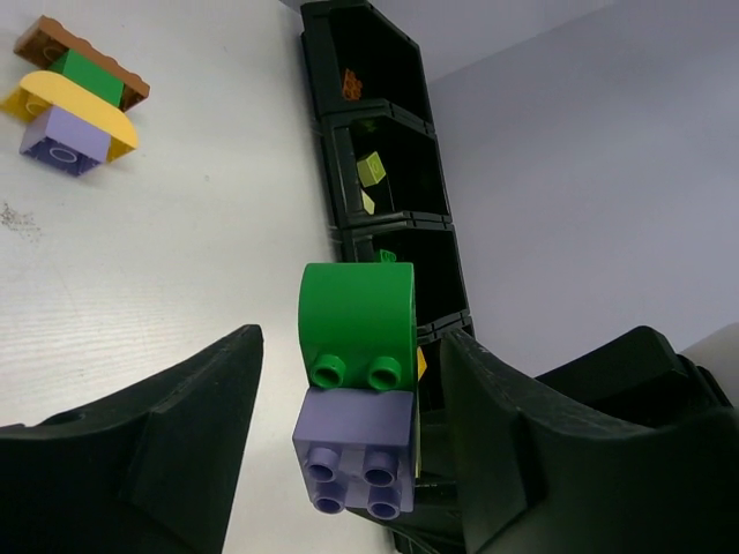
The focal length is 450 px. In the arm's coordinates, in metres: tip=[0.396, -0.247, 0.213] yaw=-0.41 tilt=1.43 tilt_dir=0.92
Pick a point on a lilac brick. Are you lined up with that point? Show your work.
Lilac brick: pixel (352, 438)
Spot straight below the gripper: (60, 388)
Offset right in the image ≈ -0.015 m (as if seen from straight overhead; perspective puts the point's pixel right of the landing spot)
Offset up in the image ≈ -0.034 m
Image right, in the arm's axes = (cos(yaw), sin(yaw)) = (cos(-0.41), sin(-0.41)) = (0.917, -0.399)
Image up, in the arm's axes = (-sin(yaw), cos(yaw)) = (0.399, 0.917)
Move = offset right × image right + offset up × image up = -0.015 × (0.917, -0.399) + (-0.034) × (0.399, 0.917) = (-0.027, -0.025) m
Target = tip + move = (0.396, -0.247) + (-0.027, -0.025) = (0.369, -0.272) m
Distance to move = √((-0.027)² + (-0.025)²) = 0.037 m
Lined up (within 0.02 m)? 0.037 ≥ 0.02, so no
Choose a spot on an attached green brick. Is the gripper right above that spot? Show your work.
Attached green brick: pixel (73, 64)
Spot straight below the gripper: (60, 388)
Offset right in the image ≈ -0.054 m (as if seen from straight overhead; perspective puts the point's pixel right of the landing spot)
Offset up in the image ≈ 0.165 m
Image right, in the arm's axes = (cos(yaw), sin(yaw)) = (cos(-0.41), sin(-0.41)) = (0.917, -0.399)
Image up, in the arm's axes = (-sin(yaw), cos(yaw)) = (0.399, 0.917)
Move = offset right × image right + offset up × image up = -0.054 × (0.917, -0.399) + 0.165 × (0.399, 0.917) = (0.016, 0.173) m
Target = tip + move = (0.396, -0.247) + (0.016, 0.173) = (0.412, -0.074) m
Distance to move = √(0.016² + 0.173²) = 0.174 m
Lined up (within 0.02 m)? 0.174 ≥ 0.02, so no
